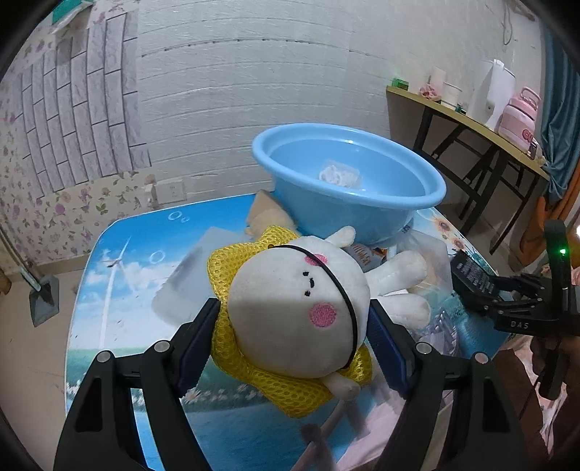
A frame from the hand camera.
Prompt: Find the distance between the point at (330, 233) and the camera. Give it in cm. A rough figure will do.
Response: ~24 cm

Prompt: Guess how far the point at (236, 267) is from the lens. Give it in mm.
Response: ~122 mm

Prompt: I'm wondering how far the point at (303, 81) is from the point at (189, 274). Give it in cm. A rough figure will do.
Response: ~70 cm

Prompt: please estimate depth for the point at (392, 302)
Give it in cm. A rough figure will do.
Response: ~11 cm

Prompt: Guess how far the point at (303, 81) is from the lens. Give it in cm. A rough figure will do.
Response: ~59 cm

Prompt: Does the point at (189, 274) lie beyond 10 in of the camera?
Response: no

